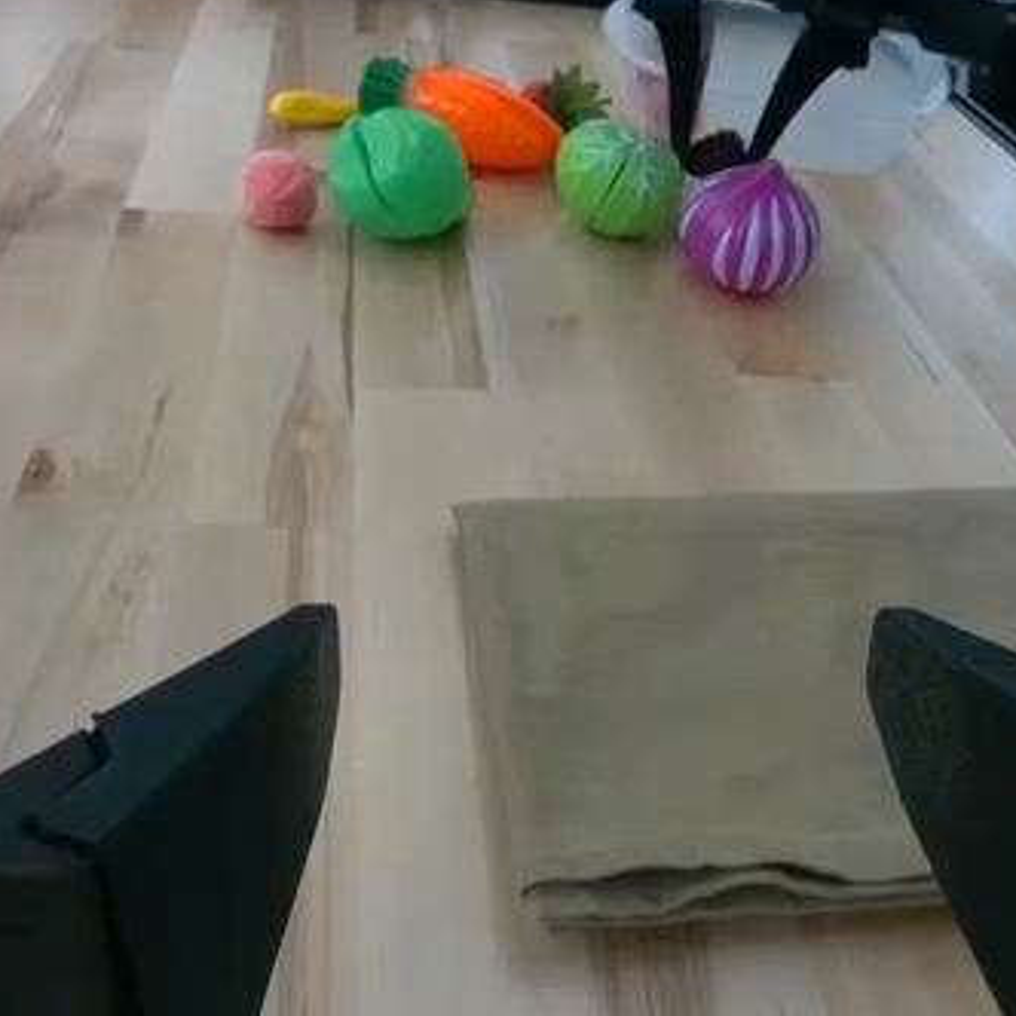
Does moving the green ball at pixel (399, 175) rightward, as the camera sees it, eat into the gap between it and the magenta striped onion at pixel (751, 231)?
Yes
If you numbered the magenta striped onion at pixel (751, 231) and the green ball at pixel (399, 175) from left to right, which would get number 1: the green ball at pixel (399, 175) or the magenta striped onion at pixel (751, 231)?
The green ball
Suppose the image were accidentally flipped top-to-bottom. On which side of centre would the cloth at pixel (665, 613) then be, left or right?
Right
